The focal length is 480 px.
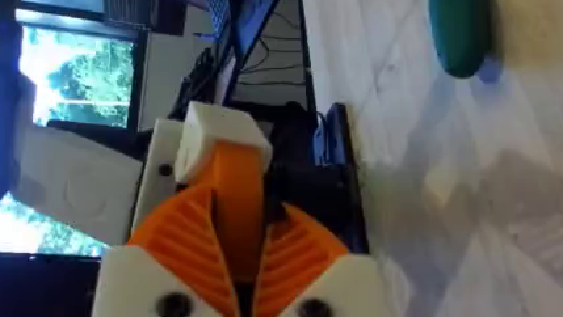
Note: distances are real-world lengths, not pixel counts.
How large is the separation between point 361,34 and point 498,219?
26.7 cm

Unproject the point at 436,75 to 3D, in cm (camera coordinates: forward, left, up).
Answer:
(36.2, -11.1, 6.0)

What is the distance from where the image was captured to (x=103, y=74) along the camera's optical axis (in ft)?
10.686

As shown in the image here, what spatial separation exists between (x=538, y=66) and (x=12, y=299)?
1.861 meters

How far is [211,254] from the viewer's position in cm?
16.4

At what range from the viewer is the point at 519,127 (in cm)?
27.9

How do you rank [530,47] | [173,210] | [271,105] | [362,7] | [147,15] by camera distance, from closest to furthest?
1. [173,210]
2. [530,47]
3. [362,7]
4. [147,15]
5. [271,105]

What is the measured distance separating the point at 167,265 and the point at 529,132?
0.210 metres

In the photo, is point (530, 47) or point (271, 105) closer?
point (530, 47)

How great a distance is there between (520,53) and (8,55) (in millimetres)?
296

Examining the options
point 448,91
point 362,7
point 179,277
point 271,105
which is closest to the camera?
point 179,277

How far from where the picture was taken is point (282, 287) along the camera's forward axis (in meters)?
0.159

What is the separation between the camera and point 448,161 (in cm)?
33.6

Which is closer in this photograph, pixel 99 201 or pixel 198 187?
pixel 198 187

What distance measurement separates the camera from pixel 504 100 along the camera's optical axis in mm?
293

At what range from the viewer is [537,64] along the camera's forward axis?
0.893 feet

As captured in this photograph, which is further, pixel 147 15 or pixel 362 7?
pixel 147 15

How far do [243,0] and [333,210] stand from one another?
808 millimetres

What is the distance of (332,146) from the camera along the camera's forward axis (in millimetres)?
507

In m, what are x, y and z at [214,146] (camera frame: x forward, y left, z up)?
(0.197, 0.028, 0.005)

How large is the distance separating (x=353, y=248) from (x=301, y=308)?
0.297 m

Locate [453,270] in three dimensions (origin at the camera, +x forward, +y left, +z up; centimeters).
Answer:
(31.7, -11.0, -7.3)

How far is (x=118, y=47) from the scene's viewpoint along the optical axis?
332.3cm
